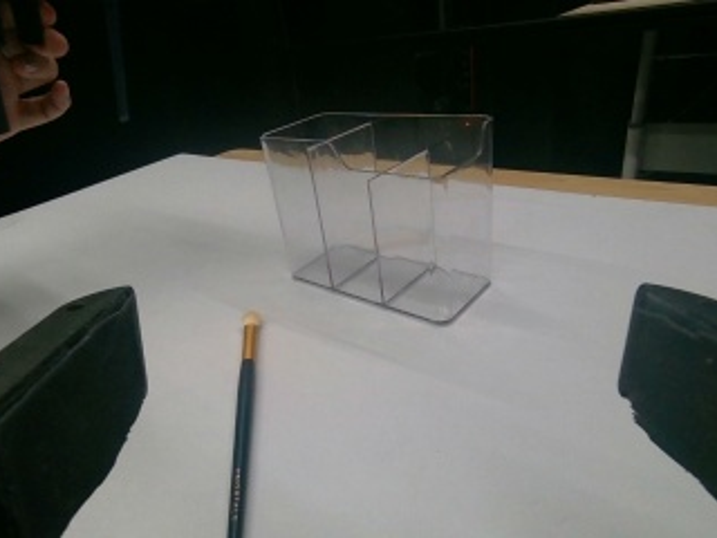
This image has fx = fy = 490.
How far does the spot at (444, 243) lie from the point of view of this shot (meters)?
Somewhere near 0.255 m.
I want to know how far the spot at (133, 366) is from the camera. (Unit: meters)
About 0.078 m.
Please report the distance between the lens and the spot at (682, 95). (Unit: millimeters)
It's roughly 1509 mm from the lens.
